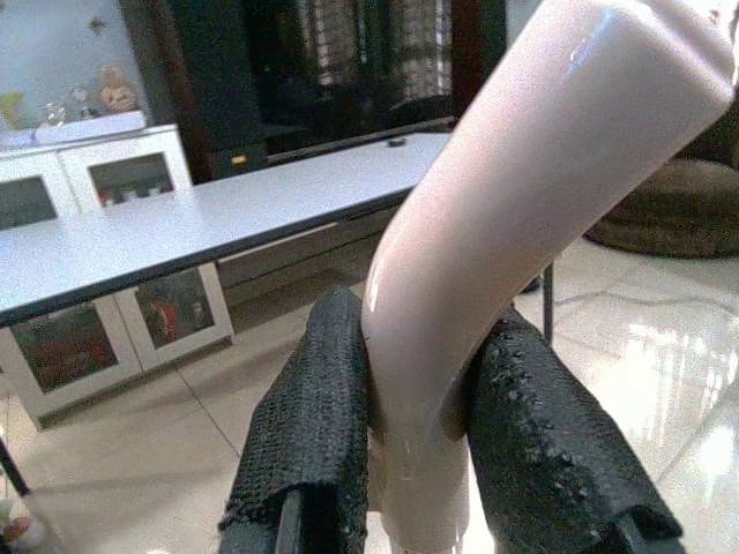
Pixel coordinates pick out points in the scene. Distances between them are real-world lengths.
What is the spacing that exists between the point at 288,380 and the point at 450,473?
42 mm

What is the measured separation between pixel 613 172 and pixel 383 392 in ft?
0.152

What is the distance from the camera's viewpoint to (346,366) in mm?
67

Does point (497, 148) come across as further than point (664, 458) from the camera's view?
No

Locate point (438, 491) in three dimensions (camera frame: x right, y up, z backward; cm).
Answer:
(1.3, -4.2, -8.9)

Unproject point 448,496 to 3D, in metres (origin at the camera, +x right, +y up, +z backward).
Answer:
(0.015, -0.044, -0.092)

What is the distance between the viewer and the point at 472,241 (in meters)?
0.065

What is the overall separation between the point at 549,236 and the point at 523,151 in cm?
1.2

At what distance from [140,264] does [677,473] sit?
3.653 feet

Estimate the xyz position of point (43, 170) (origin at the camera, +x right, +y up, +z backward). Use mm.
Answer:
(-890, 282, -1267)

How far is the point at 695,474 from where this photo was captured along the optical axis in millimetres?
967

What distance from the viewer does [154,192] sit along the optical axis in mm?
1450

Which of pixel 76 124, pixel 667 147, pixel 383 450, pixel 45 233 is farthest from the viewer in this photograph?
pixel 76 124

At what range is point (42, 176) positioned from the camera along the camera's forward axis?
1.269 metres

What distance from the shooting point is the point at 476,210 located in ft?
0.211

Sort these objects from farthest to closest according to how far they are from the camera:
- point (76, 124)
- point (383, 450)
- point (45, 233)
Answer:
1. point (76, 124)
2. point (45, 233)
3. point (383, 450)

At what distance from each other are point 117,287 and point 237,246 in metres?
0.186

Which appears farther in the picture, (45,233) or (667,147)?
(45,233)

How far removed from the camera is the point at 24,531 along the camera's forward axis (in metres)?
1.014

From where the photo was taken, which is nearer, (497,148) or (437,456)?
(497,148)

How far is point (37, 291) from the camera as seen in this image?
0.655 m

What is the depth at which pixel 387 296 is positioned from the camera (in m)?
0.073
